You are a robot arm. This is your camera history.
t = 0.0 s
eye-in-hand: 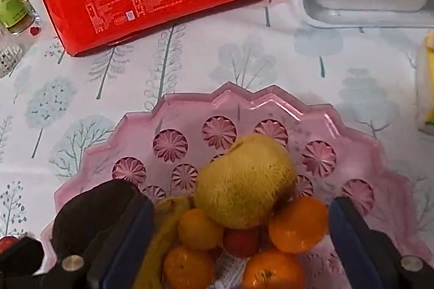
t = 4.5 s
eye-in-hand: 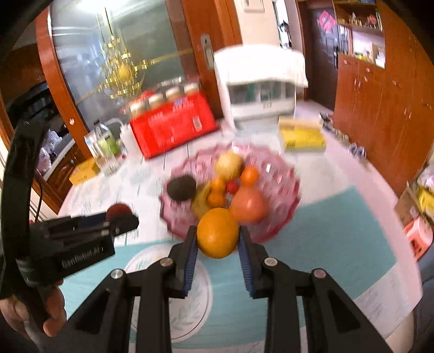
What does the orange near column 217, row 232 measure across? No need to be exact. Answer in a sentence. The physical width of the orange near column 217, row 232 comes out to 29 mm.
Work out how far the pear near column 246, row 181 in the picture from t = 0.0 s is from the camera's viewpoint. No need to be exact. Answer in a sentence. The pear near column 246, row 181 in the picture from t = 0.0 s lies at roughly 192 mm from the camera.
